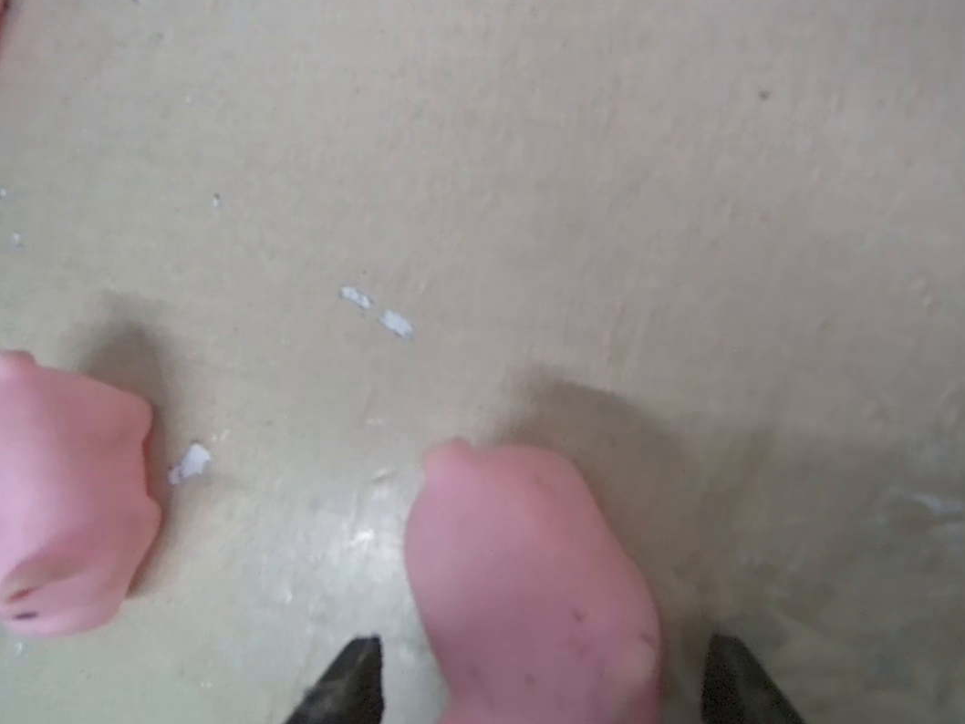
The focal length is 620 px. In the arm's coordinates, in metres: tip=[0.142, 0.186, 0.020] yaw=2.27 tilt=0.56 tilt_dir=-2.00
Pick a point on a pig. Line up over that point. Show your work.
Pig: at (532, 549)
Going straight down, the gripper lands at: (536, 682)
Offset right in the picture ≈ 0.004 m
Offset up in the picture ≈ 0.023 m
Picture right, in the arm's axes = (cos(yaw), sin(yaw)) = (cos(2.27), sin(2.27)) = (-0.644, 0.765)
Picture up, in the arm's axes = (-sin(yaw), cos(yaw)) = (-0.765, -0.644)
Move = offset right × picture right + offset up × picture up = 0.004 × (-0.644, 0.765) + 0.023 × (-0.765, -0.644) = (-0.020, -0.012) m
Goal = tip + move = (0.142, 0.186) + (-0.020, -0.012) = (0.122, 0.174) m
Length of the move = √((-0.020)² + (-0.012)²) = 0.023 m
Lined up already (within 0.02 m)? 0.023 ≥ 0.02, so no
